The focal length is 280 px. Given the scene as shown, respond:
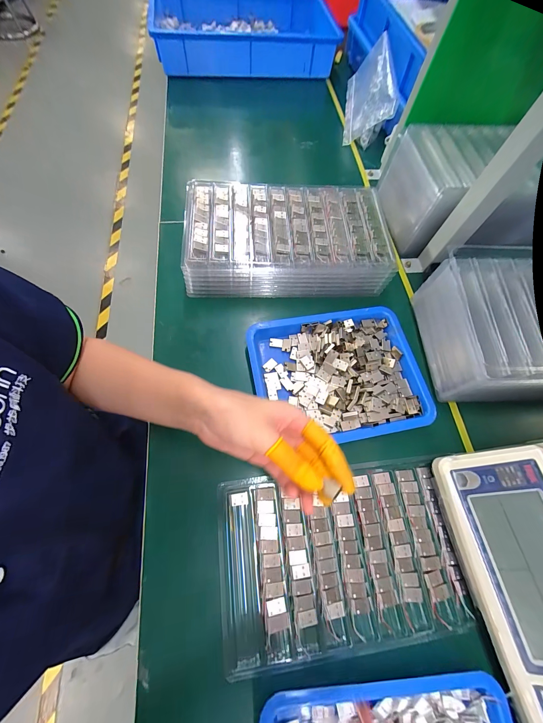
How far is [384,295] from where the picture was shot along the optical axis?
0.434 metres

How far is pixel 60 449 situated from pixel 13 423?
0.051 m

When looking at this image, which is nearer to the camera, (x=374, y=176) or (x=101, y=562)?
(x=101, y=562)

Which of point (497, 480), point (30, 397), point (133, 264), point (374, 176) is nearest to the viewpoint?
point (30, 397)

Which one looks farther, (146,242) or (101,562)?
(146,242)

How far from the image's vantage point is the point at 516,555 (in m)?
0.268

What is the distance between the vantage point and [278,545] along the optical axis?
0.293 metres

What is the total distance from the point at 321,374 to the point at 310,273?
0.142 m

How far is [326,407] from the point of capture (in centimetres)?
34.9

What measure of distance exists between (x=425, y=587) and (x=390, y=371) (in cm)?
23.7

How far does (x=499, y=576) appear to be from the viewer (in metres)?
0.268

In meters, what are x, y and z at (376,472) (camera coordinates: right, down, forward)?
(0.125, 0.132, 0.330)

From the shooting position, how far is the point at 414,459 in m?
0.343

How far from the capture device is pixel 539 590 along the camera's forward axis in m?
0.255

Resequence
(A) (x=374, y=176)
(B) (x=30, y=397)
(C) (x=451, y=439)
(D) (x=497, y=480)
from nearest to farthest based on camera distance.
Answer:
(B) (x=30, y=397) < (D) (x=497, y=480) < (C) (x=451, y=439) < (A) (x=374, y=176)

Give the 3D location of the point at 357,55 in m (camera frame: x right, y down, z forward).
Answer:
(0.217, -0.773, 0.703)

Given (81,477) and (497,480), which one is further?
(497,480)

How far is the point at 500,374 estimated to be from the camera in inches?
12.09

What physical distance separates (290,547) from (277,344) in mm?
240

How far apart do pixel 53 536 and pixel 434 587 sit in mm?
359

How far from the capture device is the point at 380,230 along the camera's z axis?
0.407 meters

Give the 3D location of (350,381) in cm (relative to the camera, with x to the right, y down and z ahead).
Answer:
(10.2, 2.6, 35.7)

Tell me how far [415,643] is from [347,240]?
18.43 inches
